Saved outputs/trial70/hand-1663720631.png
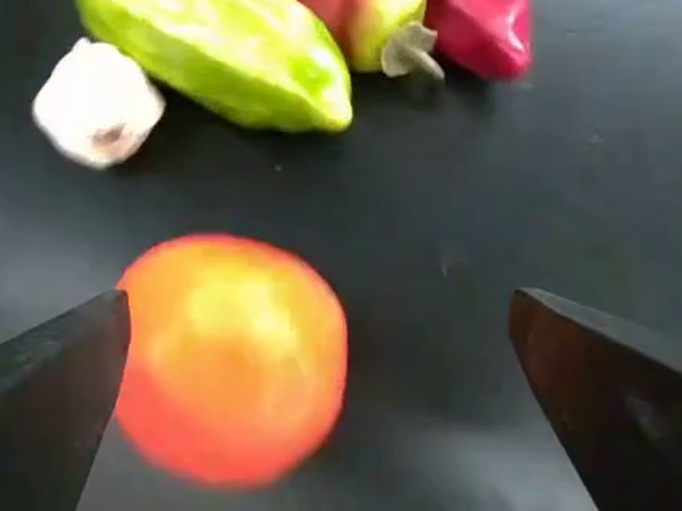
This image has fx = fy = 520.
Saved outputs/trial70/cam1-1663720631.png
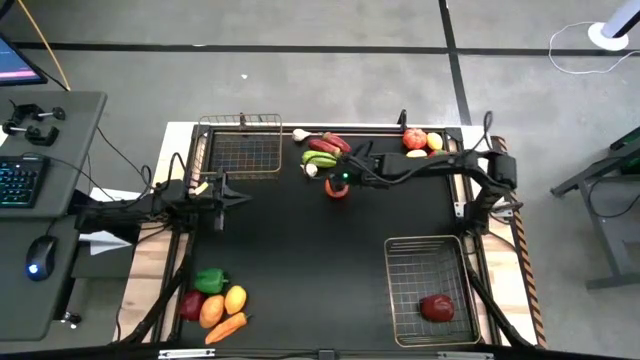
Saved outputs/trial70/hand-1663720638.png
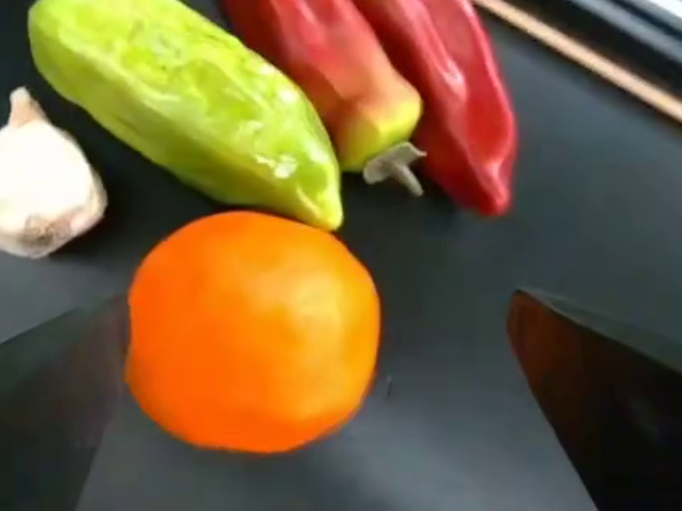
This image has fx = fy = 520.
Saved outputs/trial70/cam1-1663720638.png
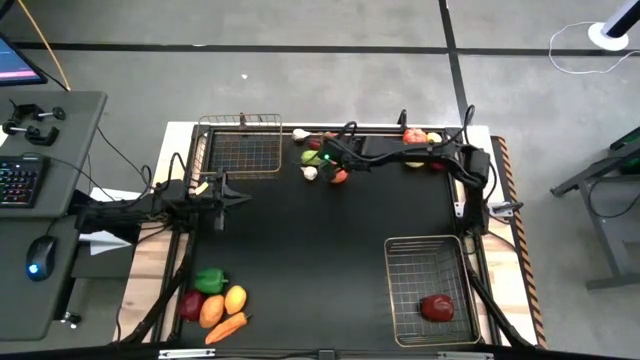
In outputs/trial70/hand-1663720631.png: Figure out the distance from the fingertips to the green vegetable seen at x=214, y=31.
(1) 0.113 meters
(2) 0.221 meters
1
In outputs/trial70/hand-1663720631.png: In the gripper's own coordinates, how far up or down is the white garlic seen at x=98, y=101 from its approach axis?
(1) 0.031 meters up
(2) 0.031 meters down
1
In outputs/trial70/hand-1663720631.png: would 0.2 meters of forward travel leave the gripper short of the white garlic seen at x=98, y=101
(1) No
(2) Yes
1
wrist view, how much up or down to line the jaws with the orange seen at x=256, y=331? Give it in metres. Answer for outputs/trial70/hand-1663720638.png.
0.016 meters down
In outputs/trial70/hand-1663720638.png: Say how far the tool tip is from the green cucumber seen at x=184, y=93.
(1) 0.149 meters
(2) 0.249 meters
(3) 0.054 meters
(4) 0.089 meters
4
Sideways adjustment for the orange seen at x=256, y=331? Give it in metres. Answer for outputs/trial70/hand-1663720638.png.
0.016 meters left
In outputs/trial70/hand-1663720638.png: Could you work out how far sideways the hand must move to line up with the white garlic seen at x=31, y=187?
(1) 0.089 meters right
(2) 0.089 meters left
2
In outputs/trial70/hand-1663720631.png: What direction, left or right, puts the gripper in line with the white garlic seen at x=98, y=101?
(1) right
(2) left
2
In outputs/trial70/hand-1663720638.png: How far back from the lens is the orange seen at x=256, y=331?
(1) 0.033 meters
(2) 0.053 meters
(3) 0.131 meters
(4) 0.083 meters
3
